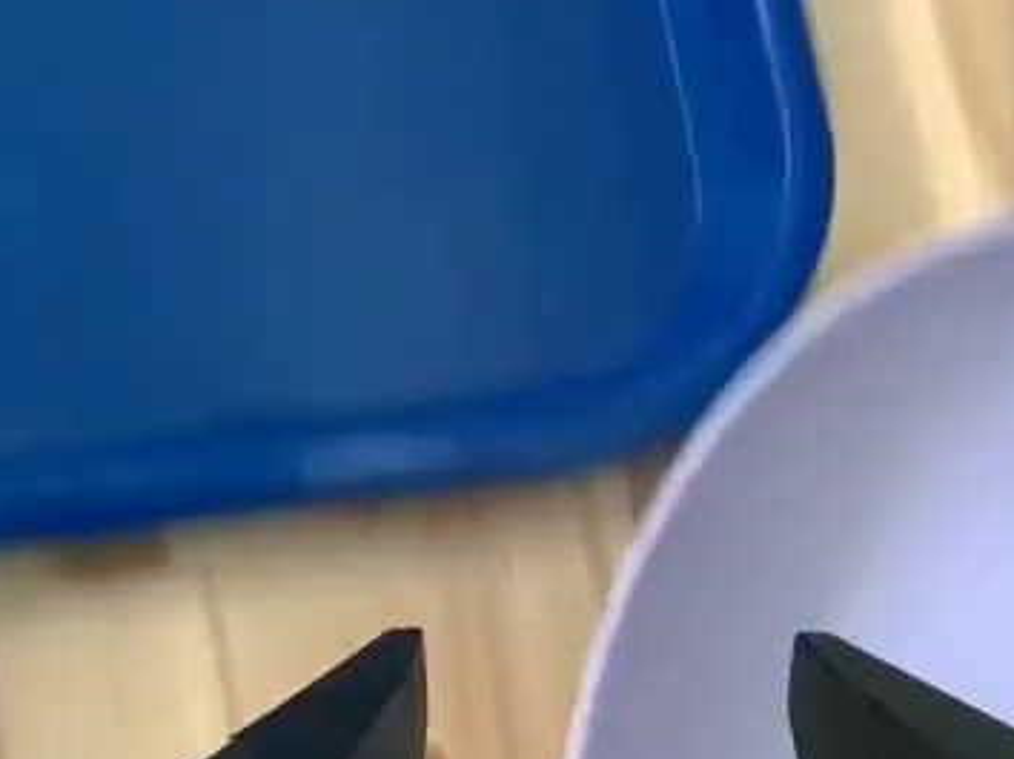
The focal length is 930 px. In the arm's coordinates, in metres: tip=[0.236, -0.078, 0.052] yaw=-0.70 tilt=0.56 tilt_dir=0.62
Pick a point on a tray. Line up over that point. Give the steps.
Tray: pixel (104, 262)
Where the gripper would land: (546, 686)
Gap right in the image ~ -0.084 m
Gap up in the image ~ 0.077 m
Image right, in the arm's axes = (cos(yaw), sin(yaw)) = (cos(-0.70), sin(-0.70)) = (0.765, -0.644)
Image up, in the arm's axes = (-sin(yaw), cos(yaw)) = (0.644, 0.765)
Move = gap right * image right + gap up * image up = -0.084 * (0.765, -0.644) + 0.077 * (0.644, 0.765) = (-0.015, 0.113) m
Target = tip + move = (0.236, -0.078) + (-0.015, 0.113) = (0.221, 0.035) m
Distance to move = sqrt((-0.015)**2 + 0.113**2) = 0.114 m
Already lined up (within 0.02 m)? 0.114 >= 0.02, so no
